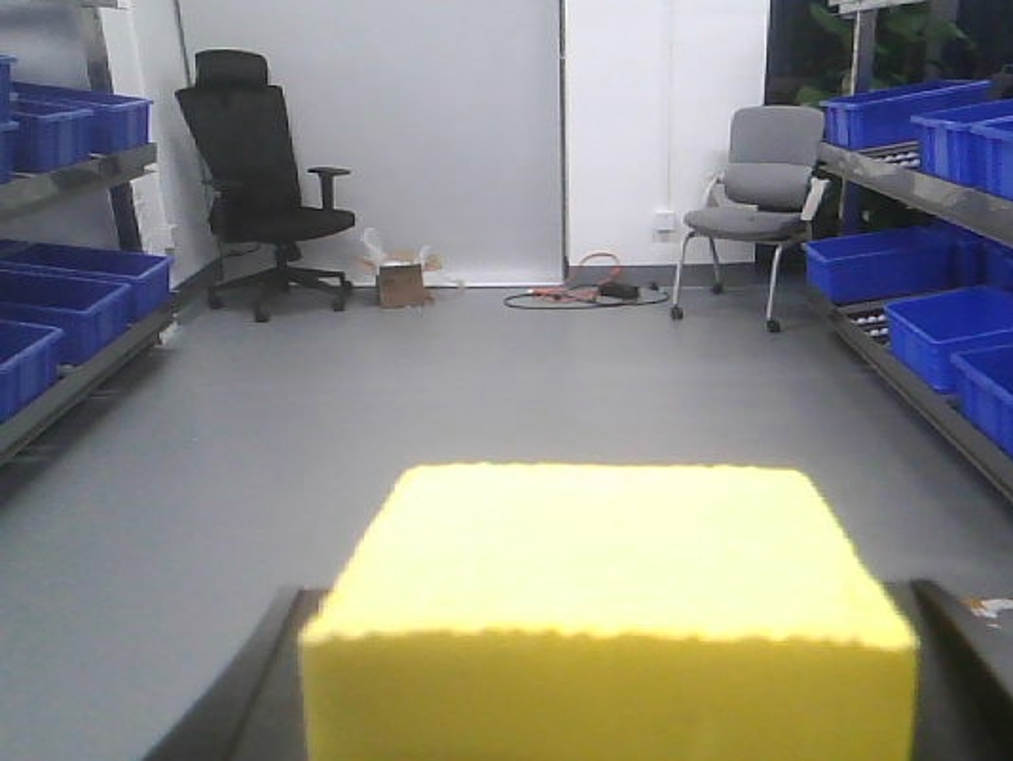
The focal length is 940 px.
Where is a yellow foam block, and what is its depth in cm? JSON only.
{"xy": [609, 653], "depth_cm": 7.3}
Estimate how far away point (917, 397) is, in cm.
254.7
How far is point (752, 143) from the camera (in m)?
4.185
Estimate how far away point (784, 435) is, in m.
2.765
